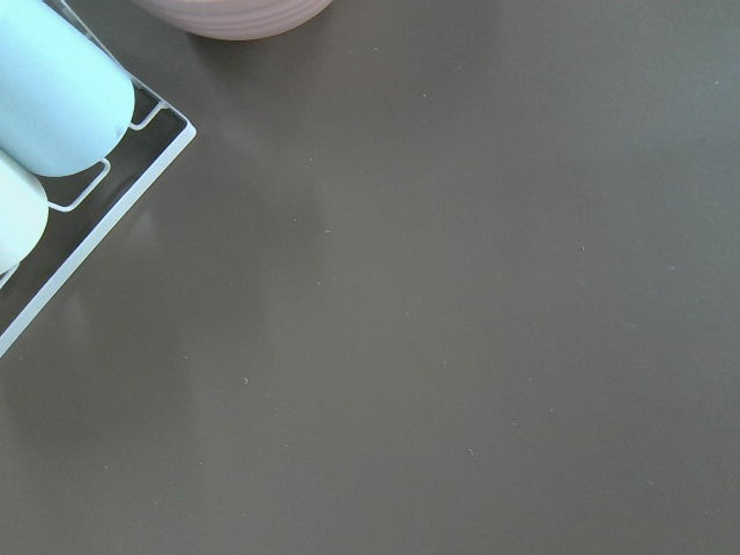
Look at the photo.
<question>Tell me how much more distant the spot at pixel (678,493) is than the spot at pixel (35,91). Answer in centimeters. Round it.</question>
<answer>Approximately 7 cm</answer>
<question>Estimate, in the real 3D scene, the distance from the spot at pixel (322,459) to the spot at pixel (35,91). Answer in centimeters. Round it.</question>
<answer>Approximately 25 cm</answer>
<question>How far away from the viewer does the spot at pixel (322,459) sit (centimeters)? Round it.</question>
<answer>Approximately 34 cm</answer>
